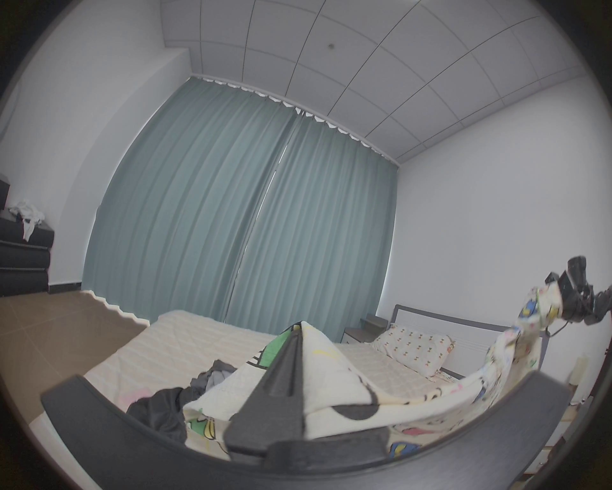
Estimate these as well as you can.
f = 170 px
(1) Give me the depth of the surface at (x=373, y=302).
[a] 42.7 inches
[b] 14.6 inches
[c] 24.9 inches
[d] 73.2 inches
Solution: d
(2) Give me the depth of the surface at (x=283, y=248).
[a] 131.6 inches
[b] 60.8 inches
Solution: b
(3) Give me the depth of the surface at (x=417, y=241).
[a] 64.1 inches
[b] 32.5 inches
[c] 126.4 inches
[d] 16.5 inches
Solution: a
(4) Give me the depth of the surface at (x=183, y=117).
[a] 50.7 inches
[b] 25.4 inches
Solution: a
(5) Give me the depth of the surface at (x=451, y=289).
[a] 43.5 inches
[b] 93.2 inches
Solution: a
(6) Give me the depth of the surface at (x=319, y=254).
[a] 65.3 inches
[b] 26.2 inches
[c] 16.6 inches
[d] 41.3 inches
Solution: a
